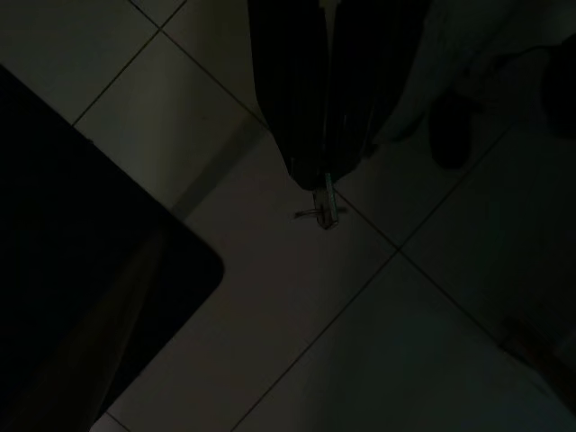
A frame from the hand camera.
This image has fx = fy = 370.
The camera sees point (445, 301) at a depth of 26.7 in.
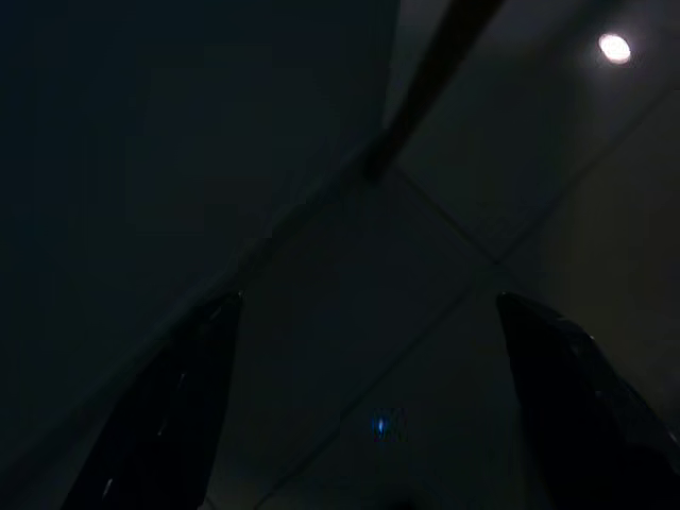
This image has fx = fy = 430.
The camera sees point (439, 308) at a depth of 27.4 in.
